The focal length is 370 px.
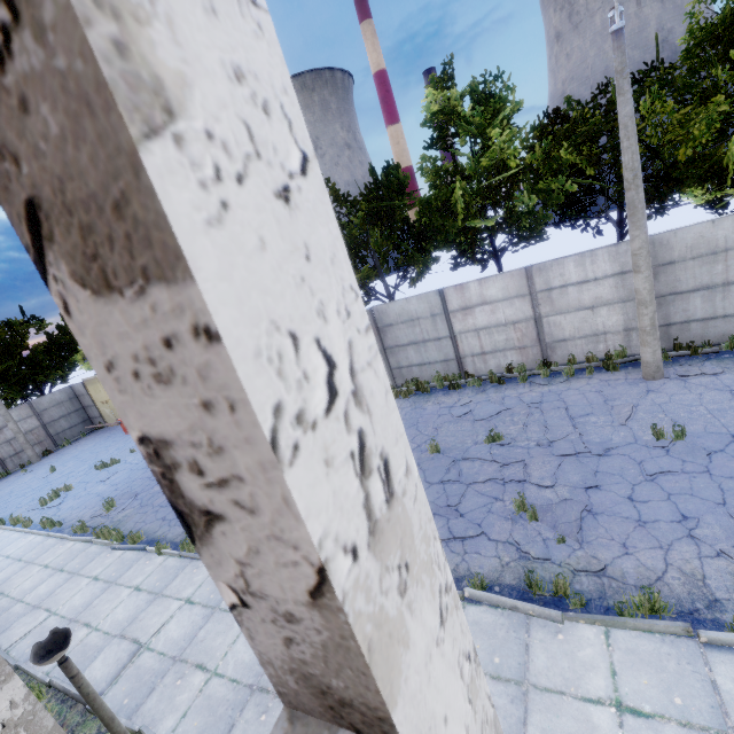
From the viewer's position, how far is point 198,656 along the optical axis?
22.0 feet

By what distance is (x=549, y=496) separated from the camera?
7637 mm

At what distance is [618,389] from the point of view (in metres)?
10.4

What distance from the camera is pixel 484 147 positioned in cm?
1463

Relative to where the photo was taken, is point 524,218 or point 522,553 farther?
point 524,218

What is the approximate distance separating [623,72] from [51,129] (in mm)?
11880

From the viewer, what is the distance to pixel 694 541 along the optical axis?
19.1 feet

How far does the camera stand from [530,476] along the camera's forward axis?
8.30 metres

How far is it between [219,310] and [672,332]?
1457cm

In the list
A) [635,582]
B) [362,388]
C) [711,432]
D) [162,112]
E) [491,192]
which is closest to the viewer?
[162,112]

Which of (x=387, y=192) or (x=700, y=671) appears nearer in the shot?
(x=700, y=671)

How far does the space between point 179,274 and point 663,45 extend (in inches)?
3247

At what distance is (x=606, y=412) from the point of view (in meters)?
9.69

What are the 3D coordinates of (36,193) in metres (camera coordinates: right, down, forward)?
(-0.43, -0.23, 0.48)

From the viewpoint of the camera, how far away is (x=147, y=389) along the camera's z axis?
0.55 meters

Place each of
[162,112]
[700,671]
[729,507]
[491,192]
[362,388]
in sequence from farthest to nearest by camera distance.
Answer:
[491,192] → [729,507] → [700,671] → [362,388] → [162,112]

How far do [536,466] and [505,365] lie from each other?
234 inches

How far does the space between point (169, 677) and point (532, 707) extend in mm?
6043

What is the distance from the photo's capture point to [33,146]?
0.44 meters

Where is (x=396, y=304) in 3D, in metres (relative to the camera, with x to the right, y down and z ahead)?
(1.17, -2.49, 14.62)

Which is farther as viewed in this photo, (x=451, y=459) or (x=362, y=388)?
(x=451, y=459)

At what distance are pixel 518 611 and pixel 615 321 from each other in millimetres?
9934

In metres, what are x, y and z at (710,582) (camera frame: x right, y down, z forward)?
(4.88, 3.06, 5.21)
